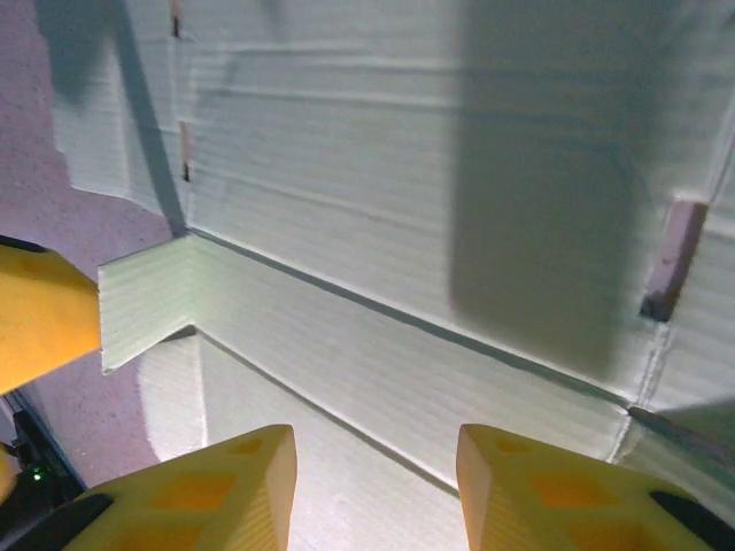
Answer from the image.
- How far away does the creased panels seen at (379, 207) sit from the point where this was shot? Roughly is fine. Reply in plain English.
- 107 millimeters, roughly.
- the camera and the spot at pixel (145, 377) less than 90 millimeters apart?
- No
- Distance from camera: which is greater, the spot at pixel (450, 405) or the spot at pixel (643, 24)? Reply in plain English.
- The farther one is the spot at pixel (450, 405).
